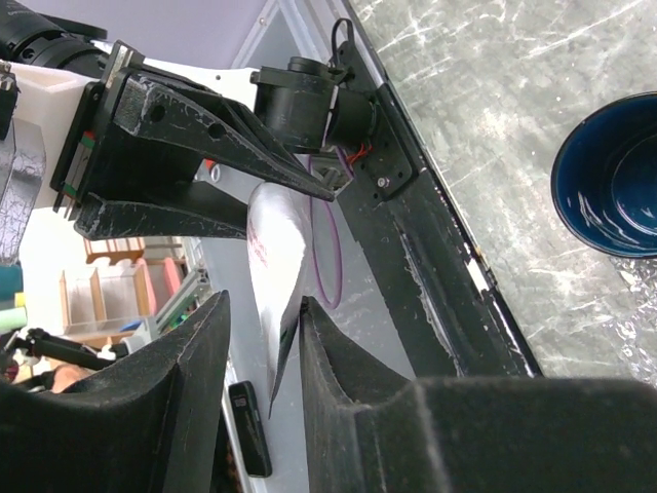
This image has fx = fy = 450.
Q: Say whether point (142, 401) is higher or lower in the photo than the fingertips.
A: lower
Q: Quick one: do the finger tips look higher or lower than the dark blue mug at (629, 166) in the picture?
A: lower
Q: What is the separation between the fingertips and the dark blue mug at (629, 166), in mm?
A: about 298 millimeters
